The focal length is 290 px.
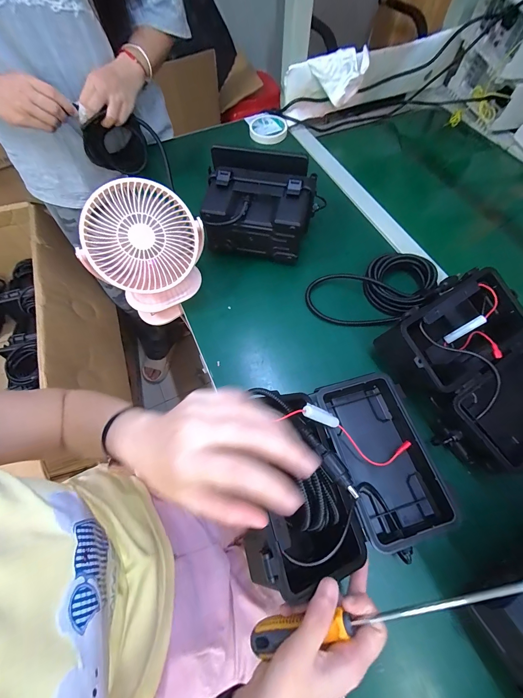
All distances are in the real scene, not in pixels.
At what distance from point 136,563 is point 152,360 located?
2.819 feet

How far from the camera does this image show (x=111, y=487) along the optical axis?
0.414 m

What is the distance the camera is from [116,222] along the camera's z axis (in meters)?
0.382

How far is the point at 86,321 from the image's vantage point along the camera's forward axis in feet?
2.517

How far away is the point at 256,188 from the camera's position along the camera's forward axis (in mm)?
454

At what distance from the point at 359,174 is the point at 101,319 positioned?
0.887 metres

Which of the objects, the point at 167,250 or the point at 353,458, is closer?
the point at 353,458

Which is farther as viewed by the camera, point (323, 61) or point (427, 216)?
point (427, 216)

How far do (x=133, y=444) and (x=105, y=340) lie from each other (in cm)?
64.5

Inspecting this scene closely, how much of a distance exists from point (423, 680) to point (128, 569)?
34.0cm

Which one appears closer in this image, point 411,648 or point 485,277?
point 411,648

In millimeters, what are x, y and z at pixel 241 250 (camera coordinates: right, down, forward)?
(-35, -171, 497)

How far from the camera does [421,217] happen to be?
0.868 m

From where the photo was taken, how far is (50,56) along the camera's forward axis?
1.626 feet

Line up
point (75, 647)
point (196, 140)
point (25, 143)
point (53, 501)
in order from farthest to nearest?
1. point (196, 140)
2. point (25, 143)
3. point (53, 501)
4. point (75, 647)

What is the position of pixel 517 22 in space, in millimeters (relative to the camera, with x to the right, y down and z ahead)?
(498, -634, 556)

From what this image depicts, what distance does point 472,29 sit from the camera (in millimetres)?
641

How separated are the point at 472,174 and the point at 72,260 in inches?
43.20

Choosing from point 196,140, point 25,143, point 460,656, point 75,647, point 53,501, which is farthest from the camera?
point 196,140

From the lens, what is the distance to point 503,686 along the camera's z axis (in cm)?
27.9

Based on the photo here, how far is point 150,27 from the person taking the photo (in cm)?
55.2

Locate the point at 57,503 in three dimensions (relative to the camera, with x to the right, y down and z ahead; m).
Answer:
(-0.171, 0.129, 0.239)

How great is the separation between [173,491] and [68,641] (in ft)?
0.386
